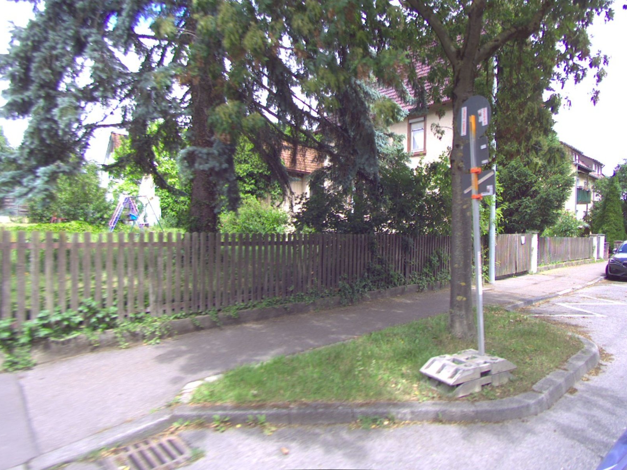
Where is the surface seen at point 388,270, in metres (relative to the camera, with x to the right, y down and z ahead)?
(1.60, 0.73, 8.19)

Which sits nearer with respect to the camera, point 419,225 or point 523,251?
point 419,225

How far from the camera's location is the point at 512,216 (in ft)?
48.2

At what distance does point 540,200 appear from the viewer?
13.7 meters

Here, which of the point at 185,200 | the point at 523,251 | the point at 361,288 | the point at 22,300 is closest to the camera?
the point at 22,300

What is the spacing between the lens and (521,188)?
15365mm

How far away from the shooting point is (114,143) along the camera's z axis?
6150mm

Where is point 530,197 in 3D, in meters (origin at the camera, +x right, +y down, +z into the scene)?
(7.91, -1.31, 13.81)

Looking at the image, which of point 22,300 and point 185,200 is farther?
point 185,200

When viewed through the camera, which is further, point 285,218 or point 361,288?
point 285,218

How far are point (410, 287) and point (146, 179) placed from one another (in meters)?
7.08

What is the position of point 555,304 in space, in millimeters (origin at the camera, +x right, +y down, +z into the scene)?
(5192, 1443, 8134)

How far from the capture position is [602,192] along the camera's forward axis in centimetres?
3221

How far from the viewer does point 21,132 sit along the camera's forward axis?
6086 millimetres

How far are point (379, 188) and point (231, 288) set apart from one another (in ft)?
15.5

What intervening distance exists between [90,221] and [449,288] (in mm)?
19093

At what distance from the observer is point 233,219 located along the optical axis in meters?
19.4

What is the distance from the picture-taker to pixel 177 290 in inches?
205

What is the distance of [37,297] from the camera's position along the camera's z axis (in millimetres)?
4404

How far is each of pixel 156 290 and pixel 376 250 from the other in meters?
4.36

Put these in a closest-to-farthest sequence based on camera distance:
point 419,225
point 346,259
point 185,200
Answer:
point 346,259, point 419,225, point 185,200

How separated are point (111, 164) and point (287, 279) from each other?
5.71m

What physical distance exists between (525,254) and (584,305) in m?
5.54
